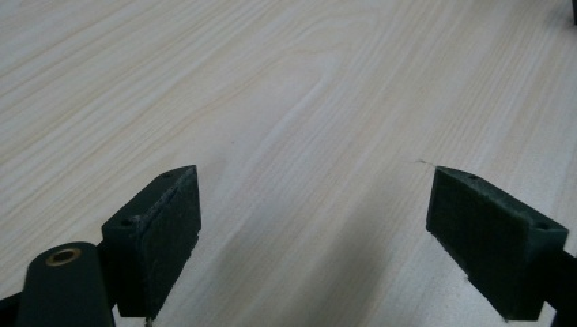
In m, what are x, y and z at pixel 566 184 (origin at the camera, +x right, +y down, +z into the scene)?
(0.129, 0.010, 0.136)

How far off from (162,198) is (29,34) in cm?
18.7

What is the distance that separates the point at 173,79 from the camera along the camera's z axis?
163 mm

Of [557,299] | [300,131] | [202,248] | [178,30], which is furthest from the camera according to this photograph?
[178,30]

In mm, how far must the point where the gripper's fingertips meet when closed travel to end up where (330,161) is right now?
30

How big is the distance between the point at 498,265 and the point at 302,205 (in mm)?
75

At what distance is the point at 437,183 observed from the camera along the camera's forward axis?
9.0cm

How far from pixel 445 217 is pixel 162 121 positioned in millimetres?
133

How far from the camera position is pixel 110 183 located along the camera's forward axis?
135 millimetres

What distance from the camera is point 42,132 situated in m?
0.15

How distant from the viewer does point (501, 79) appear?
0.539 ft

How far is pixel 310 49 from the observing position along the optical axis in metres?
0.17

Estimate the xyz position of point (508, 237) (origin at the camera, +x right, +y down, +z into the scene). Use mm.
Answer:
(50, 17, 67)

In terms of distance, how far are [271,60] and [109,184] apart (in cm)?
10.6

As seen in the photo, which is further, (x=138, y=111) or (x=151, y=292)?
(x=138, y=111)

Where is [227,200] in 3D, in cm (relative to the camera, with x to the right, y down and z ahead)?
(-2.7, 1.7, 13.2)

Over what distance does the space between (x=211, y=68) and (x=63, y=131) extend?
0.08 m

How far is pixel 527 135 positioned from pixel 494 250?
11.0 centimetres

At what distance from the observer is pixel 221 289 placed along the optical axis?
0.12 m

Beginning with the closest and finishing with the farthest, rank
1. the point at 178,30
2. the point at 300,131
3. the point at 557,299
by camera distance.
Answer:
the point at 557,299 → the point at 300,131 → the point at 178,30

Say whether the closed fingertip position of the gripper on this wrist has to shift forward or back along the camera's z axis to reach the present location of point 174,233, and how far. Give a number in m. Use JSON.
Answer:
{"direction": "back", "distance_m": 0.036}

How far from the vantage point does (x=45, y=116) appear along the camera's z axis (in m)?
0.15

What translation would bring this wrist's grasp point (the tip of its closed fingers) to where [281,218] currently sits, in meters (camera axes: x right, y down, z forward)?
(-0.013, 0.016, 0.015)

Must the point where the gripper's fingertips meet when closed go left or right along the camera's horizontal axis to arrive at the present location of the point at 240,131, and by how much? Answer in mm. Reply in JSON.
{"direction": "left", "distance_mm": 34}

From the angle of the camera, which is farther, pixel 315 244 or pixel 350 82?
pixel 350 82

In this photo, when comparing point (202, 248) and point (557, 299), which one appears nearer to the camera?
point (557, 299)

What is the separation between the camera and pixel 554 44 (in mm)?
177
